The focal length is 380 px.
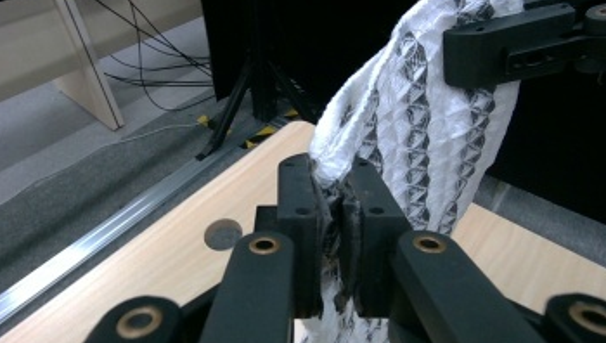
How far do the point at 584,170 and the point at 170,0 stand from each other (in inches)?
64.28

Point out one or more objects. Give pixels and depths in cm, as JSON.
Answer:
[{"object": "cloth", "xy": [423, 123], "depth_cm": 14.7}]

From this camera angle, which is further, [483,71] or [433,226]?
[433,226]

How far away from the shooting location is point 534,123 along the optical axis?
45.60 inches

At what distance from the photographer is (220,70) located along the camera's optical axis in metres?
1.464

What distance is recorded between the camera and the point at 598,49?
0.401 ft

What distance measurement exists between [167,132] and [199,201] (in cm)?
120.9

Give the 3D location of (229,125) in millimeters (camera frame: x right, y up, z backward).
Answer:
(-295, 185, -1493)

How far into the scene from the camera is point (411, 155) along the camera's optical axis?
15.0cm

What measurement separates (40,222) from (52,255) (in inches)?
6.51

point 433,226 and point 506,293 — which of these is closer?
point 433,226

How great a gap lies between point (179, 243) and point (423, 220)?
372mm

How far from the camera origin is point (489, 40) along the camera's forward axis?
0.129 metres

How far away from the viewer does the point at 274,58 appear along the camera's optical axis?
4.796 ft

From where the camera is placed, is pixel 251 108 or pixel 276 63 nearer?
pixel 276 63

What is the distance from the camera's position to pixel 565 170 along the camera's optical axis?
1190mm

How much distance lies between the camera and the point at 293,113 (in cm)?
166.7

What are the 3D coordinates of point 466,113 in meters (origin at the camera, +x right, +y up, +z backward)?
(0.067, 0.024, -0.155)
